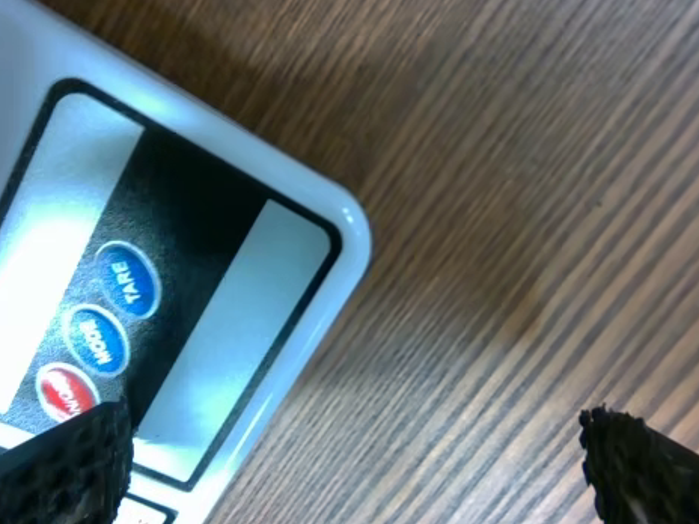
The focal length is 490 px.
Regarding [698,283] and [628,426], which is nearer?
[628,426]

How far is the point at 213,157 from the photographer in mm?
87

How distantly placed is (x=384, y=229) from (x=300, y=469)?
0.065 meters

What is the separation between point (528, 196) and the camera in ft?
0.354

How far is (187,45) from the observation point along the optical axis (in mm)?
101

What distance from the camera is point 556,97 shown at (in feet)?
0.337

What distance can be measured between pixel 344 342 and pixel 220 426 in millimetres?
33

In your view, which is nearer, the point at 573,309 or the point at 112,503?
the point at 112,503

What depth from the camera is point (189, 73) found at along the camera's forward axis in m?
0.102

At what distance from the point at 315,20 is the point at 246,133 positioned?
30 mm

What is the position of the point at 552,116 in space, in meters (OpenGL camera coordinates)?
(0.044, 0.032, -0.104)

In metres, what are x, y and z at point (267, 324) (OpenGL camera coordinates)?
(-0.016, -0.012, -0.098)

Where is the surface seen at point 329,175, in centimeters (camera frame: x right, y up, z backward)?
(-0.4, 1.9, -10.7)

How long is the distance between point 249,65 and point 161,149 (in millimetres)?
29

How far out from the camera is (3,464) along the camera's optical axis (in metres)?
0.070

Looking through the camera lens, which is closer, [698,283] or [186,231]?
[186,231]

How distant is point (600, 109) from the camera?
10.3 cm

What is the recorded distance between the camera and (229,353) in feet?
0.325

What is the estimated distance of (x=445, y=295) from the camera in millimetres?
114

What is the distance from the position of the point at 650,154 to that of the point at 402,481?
3.89 inches
